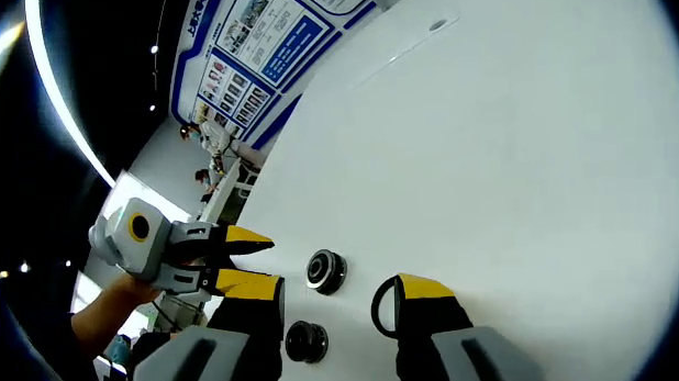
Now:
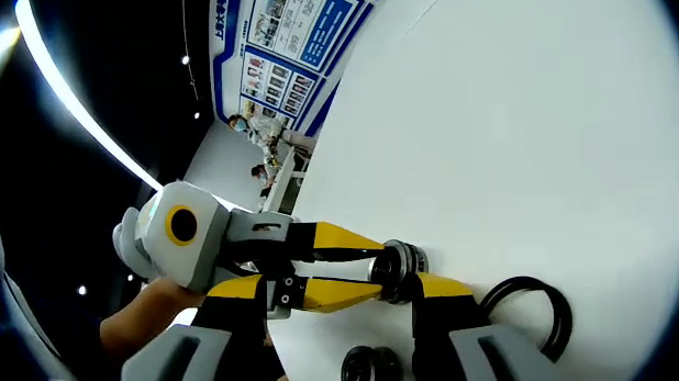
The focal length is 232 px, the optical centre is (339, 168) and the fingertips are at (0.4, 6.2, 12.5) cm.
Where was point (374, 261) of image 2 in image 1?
[311, 262]
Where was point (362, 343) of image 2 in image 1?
[301, 318]
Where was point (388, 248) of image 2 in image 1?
[320, 255]
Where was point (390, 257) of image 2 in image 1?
[323, 259]
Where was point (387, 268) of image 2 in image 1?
[320, 266]
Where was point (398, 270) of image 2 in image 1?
[325, 272]
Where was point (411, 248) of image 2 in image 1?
[336, 256]
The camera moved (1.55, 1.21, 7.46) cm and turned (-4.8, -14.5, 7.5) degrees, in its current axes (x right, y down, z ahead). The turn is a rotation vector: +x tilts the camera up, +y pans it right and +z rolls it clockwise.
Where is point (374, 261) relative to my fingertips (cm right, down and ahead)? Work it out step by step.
In image 1: (311, 262)
Lens distortion: too large to triangulate
Depth ~ 14.9 cm
Right of the camera ~ 2.4 cm
Down from the camera ~ 6.4 cm
From the fingertips = (right, down, depth) - fingertips = (2.4, 6.4, 14.9) - (0.4, 6.2, 12.5) = (2.0, 0.2, 2.4) cm
Between the fingers? no
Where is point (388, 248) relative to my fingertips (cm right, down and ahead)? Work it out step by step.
In image 1: (320, 255)
Lens distortion: small
With the camera's turn undone = (320, 255) rotated by (4.8, 14.5, -7.5) degrees = (389, 233)
Shift in y = 233 - 248 = -15 px
Pixels from centre = 233 - 168 = 65 px
Depth = (focal length * move down - pixels from centre * move ahead) / shift = (232 * 1.21 - 65 * 7.46) / (-15) = (280.72 - 484.9) / (-15) = -204.18 / (-15) = 13.6 cm
Right of the camera ~ 3.0 cm
Down from the camera ~ 5.0 cm
From the fingertips = (right, down, depth) - fingertips = (3.0, 5.0, 13.6) - (0.4, 6.2, 12.5) = (2.6, -1.2, 1.1) cm
Between the fingers? maybe
